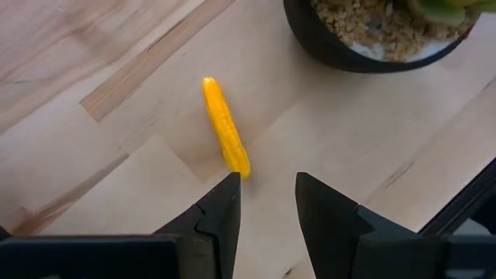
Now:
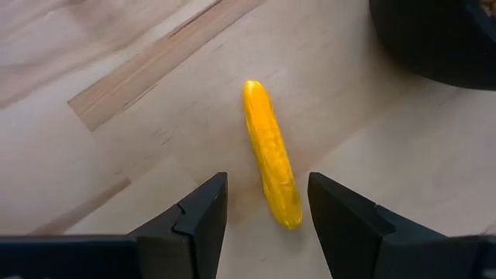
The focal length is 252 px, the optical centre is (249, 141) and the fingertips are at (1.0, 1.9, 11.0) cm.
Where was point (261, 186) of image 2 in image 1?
[221, 151]
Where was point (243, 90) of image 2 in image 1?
[202, 84]
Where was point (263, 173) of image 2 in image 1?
[220, 141]
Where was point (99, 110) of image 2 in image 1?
[102, 106]
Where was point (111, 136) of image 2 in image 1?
[112, 124]
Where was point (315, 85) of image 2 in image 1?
[254, 77]
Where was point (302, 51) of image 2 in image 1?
[243, 53]
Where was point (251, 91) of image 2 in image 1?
[207, 84]
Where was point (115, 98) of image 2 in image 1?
[112, 97]
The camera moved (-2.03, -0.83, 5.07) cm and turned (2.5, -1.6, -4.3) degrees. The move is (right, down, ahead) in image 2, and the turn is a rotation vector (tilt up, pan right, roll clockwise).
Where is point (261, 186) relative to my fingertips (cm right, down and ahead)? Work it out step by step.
In image 1: (221, 151)
Lens distortion: small
With the camera's turn undone = (221, 151) rotated by (-2.5, 1.6, 4.3) degrees = (227, 160)
Shift in x = 227 - 261 = -34 px
Pixels from centre = 227 - 249 = -22 px
Depth = (focal length * move right - pixels from centre * move ahead) / shift = (252 * (-2.03) - (-22) * 5.07) / (-34) = (-511.56 - (-111.54)) / (-34) = -400.02 / (-34) = 11.8 cm
Right of the camera = (x - centre x) * depth / focal length = (261 - 249) * 11.8 / 252 = 0.6 cm
Down from the camera = (y - centre y) * depth / focal length = (186 - 141) * 11.8 / 252 = 2.1 cm
From the fingertips = (right, down, depth) - fingertips = (0.6, 2.1, 11.8) - (1.0, 1.9, 11.0) = (-0.4, 0.2, 0.8) cm
Between the fingers? maybe
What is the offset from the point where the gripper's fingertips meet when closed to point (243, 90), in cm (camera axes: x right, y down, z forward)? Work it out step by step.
In image 1: (202, 84)
Lens distortion: small
With the camera's turn undone = (202, 84) rotated by (-2.5, 1.6, 4.3) degrees = (214, 93)
Shift in x = 214 - 243 = -29 px
Pixels from centre = 214 - 249 = -35 px
Depth = (focal length * move right - pixels from centre * move ahead) / shift = (252 * (-2.03) - (-35) * 5.07) / (-29) = (-511.56 - (-177.45)) / (-29) = -334.11 / (-29) = 11.5 cm
Right of the camera = (x - centre x) * depth / focal length = (243 - 249) * 11.5 / 252 = -0.3 cm
Down from the camera = (y - centre y) * depth / focal length = (90 - 141) * 11.5 / 252 = -2.3 cm
From the fingertips = (right, down, depth) - fingertips = (-0.3, -2.3, 11.5) - (1.0, 1.9, 11.0) = (-1.3, -4.2, 0.5) cm
Between the fingers? no
